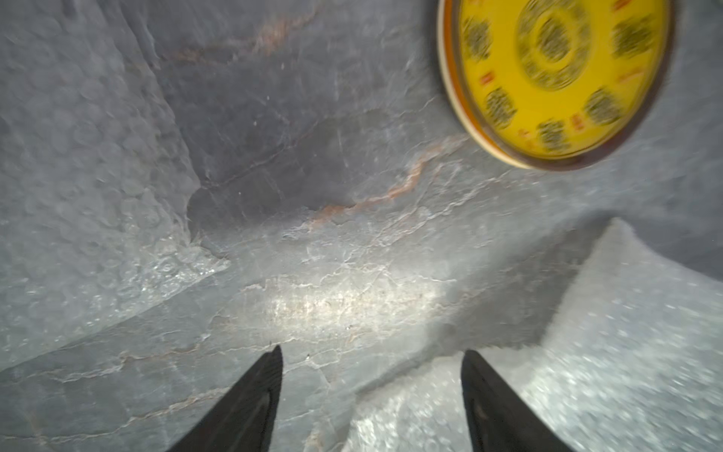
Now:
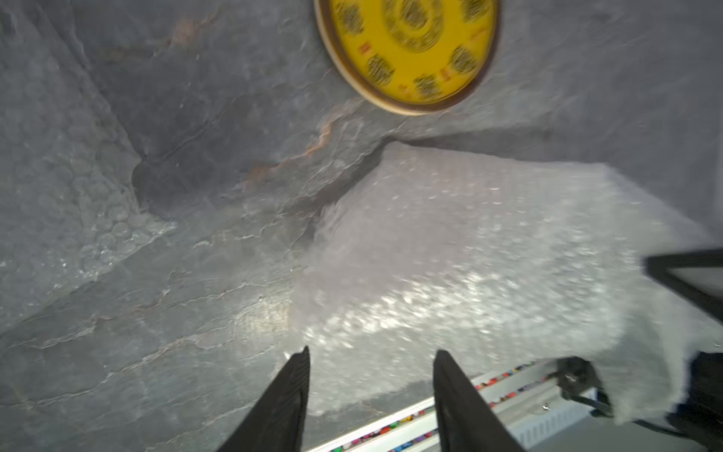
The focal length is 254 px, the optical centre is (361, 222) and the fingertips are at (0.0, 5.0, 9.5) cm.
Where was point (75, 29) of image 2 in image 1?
[147, 18]
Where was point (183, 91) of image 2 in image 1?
[259, 106]
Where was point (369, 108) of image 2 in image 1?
[471, 150]
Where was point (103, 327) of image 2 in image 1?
[132, 367]
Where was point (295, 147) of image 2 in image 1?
[377, 187]
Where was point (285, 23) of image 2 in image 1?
[392, 35]
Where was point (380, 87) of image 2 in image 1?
[497, 130]
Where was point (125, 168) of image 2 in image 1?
[181, 193]
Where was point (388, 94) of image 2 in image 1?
[505, 139]
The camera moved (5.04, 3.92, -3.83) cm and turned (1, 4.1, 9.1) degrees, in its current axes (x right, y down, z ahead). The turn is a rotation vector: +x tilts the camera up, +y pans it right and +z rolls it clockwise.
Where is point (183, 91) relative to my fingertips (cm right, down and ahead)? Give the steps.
Match in image 1: (259, 106)
Lens distortion: small
With the camera's turn undone = (259, 106) rotated by (-1, -4.1, -9.1) degrees = (221, 127)
Shift in x = 221 - 183 = 38 px
Pixels from centre = 221 - 361 = -140 px
Depth = (focal length · move right - pixels from centre · move ahead) / shift = (254 · 5.04 - (-140) · (-3.83)) / 38 = (1280.16 - 536.2) / 38 = 743.96 / 38 = 19.6 cm
Right of the camera ≈ -13.8 cm
Down from the camera ≈ -9.5 cm
Offset = (right, down, depth) - fingertips = (-13.8, -9.5, 19.6) - (0.0, 5.0, 9.5) = (-13.8, -14.5, 10.1) cm
If I closed now, would that point be between the fingertips? no
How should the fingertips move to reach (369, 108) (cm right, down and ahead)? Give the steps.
Match in image 1: (471, 150)
Lens distortion: small
With the camera's turn undone = (471, 150) rotated by (-1, -4.1, -9.1) degrees = (438, 142)
Shift in x = 438 - 369 = 69 px
Pixels from centre = 438 - 361 = 77 px
Depth = (focal length · move right - pixels from centre · move ahead) / shift = (254 · 5.04 - 77 · (-3.83)) / 69 = (1280.16 - (-294.91)) / 69 = 1575.07 / 69 = 22.8 cm
Right of the camera ≈ 0.7 cm
Down from the camera ≈ -9.6 cm
Offset = (right, down, depth) - fingertips = (0.7, -9.6, 22.8) - (0.0, 5.0, 9.5) = (0.7, -14.6, 13.3) cm
If I closed now, would that point be between the fingertips? no
